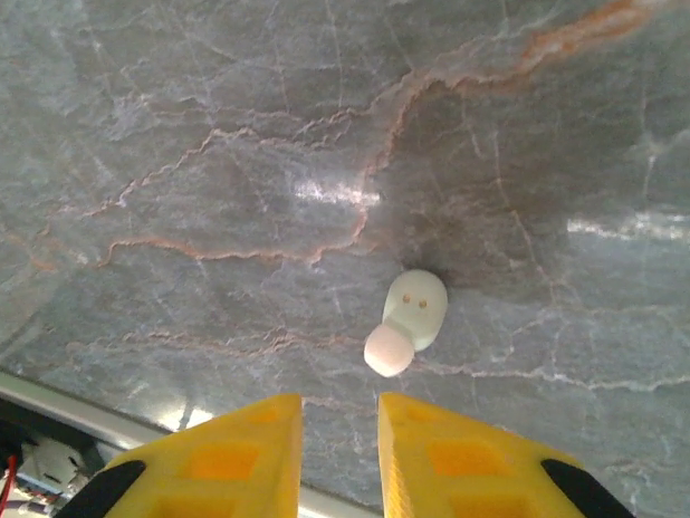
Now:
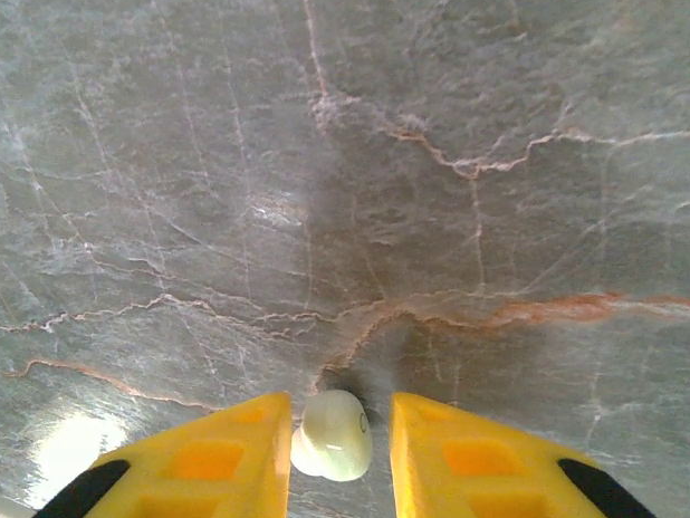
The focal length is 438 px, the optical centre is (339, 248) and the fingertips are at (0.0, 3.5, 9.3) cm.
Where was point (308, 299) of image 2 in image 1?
[341, 95]
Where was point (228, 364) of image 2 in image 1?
[277, 196]
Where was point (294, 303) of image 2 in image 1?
[328, 102]
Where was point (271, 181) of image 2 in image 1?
out of view
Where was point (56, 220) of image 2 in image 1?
[115, 78]
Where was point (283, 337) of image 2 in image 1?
[323, 148]
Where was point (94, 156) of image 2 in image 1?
out of view
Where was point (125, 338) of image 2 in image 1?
[185, 194]
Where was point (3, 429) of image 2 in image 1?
[99, 328]
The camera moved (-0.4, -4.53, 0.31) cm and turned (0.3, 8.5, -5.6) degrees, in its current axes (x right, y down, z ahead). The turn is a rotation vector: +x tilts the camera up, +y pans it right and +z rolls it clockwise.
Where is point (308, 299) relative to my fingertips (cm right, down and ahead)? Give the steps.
Match in image 1: (341, 95)
Lens distortion: small
With the camera's turn undone = (341, 95) rotated by (-0.3, -8.5, 5.6) degrees = (291, 94)
Parallax in y = 94 - 299 = -205 px
Pixels from centre = 94 - 248 = -154 px
Depth = (focal length × move down - pixels from centre × move ahead) / parallax = (438 × (-4.53) - (-154) × 0.31) / (-205) = (-1984.14 - (-47.74)) / (-205) = -1936.4 / (-205) = 9.4 cm
Right of the camera = (x - centre x) × depth / focal length = (308 - 339) × 9.4 / 438 = -0.7 cm
Down from the camera = (y - centre y) × depth / focal length = (299 - 248) × 9.4 / 438 = 1.1 cm
Offset = (right, down, depth) - fingertips = (-0.7, 1.1, 9.4) - (0.0, 3.5, 9.3) = (-0.7, -2.4, 0.1) cm
Would the fingertips close on that exact spot? no
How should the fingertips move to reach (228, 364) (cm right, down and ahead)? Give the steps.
Match in image 1: (277, 196)
Lens distortion: small
With the camera's turn undone = (277, 196) rotated by (-0.3, -8.5, 5.6) degrees = (214, 187)
Parallax in y = 187 - 364 = -177 px
Pixels from centre = 187 - 248 = -61 px
Depth = (focal length × move down - pixels from centre × move ahead) / parallax = (438 × (-4.53) - (-61) × 0.31) / (-177) = (-1984.14 - (-18.91)) / (-177) = -1965.23 / (-177) = 11.1 cm
Right of the camera = (x - centre x) × depth / focal length = (228 - 339) × 11.1 / 438 = -2.8 cm
Down from the camera = (y - centre y) × depth / focal length = (364 - 248) × 11.1 / 438 = 2.9 cm
Offset = (right, down, depth) - fingertips = (-2.8, 2.9, 11.1) - (0.0, 3.5, 9.3) = (-2.8, -0.6, 1.8) cm
Would the fingertips close on that exact spot? no
